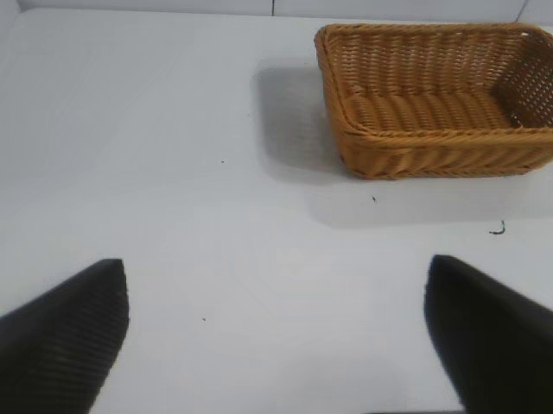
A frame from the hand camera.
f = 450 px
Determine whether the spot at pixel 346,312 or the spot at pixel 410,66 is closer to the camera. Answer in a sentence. The spot at pixel 346,312 is the nearer one.
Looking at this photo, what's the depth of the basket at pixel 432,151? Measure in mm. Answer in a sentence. That's 422 mm.
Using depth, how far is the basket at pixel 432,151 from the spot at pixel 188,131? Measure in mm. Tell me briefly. Around 268 mm.
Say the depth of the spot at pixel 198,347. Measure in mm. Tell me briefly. About 364 mm.
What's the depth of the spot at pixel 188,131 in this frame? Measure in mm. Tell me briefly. Approximately 516 mm.
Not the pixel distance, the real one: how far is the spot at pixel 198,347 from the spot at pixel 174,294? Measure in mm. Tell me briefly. Roughly 52 mm.
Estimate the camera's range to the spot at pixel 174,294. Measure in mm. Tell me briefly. Close to 390 mm.
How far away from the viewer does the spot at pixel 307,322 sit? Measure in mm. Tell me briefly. About 381 mm.
